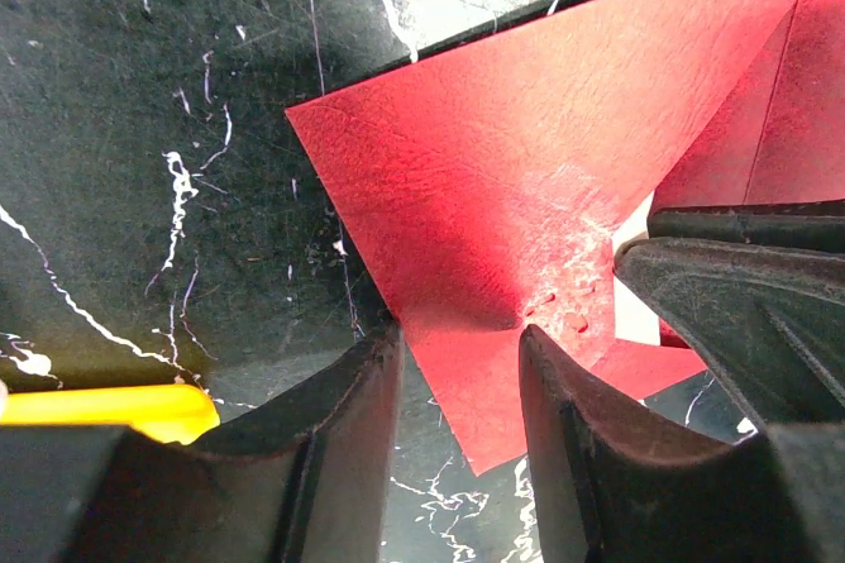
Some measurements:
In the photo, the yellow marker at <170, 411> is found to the left of the gripper.
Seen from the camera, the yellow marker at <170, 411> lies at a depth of 125mm.
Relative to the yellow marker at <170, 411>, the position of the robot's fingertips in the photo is higher.
